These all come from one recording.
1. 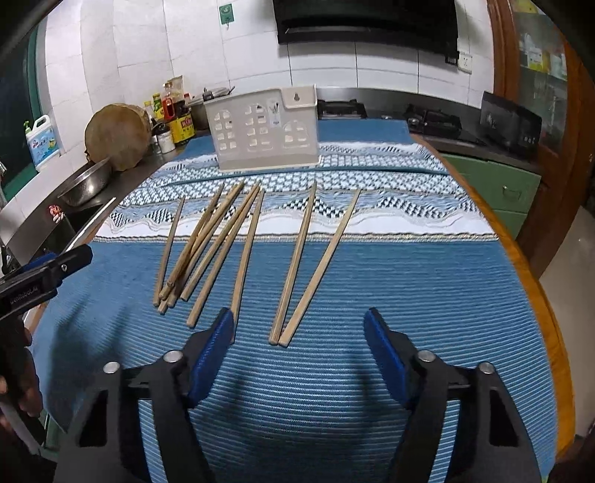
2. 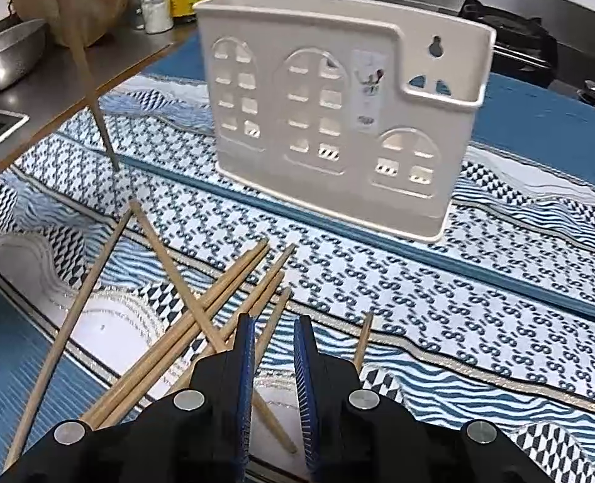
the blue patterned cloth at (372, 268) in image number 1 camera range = 20.8 centimeters.
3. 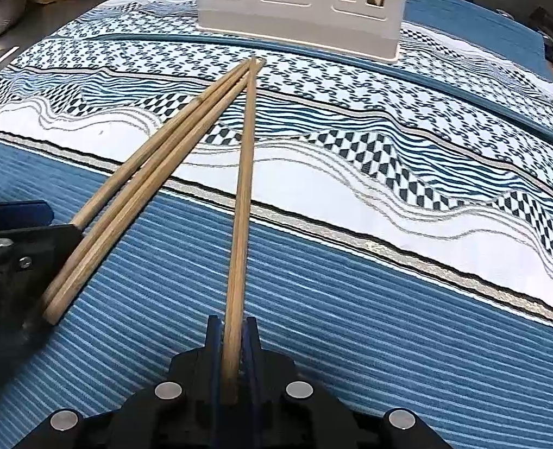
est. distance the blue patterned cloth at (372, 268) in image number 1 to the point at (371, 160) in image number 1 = 24.9 centimeters.
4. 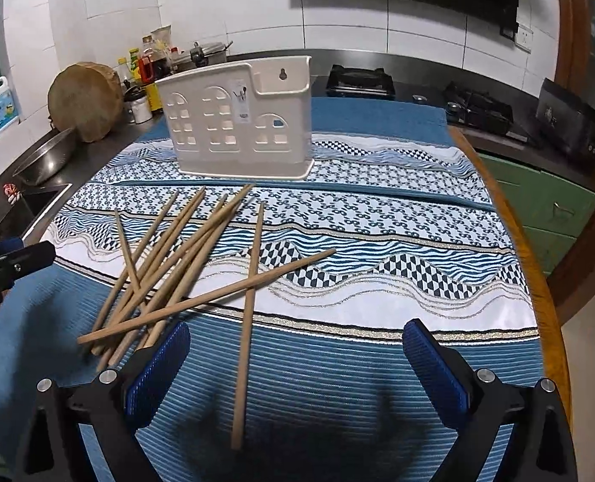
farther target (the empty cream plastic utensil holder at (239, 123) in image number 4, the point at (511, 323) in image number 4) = The empty cream plastic utensil holder at (239, 123) in image number 4.
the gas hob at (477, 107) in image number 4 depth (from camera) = 61.8 centimeters.
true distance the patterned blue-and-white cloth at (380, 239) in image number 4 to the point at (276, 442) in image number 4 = 19.4 centimeters.
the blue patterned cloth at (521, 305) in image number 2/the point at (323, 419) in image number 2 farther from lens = The blue patterned cloth at (521, 305) in image number 2.
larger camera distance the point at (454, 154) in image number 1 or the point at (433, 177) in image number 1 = The point at (454, 154) in image number 1.
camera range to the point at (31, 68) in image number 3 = 27.4 centimeters.
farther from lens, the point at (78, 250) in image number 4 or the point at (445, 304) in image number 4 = The point at (78, 250) in image number 4.
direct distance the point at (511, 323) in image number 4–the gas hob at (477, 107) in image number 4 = 78.3 centimeters.
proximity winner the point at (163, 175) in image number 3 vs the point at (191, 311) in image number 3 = The point at (191, 311) in image number 3.
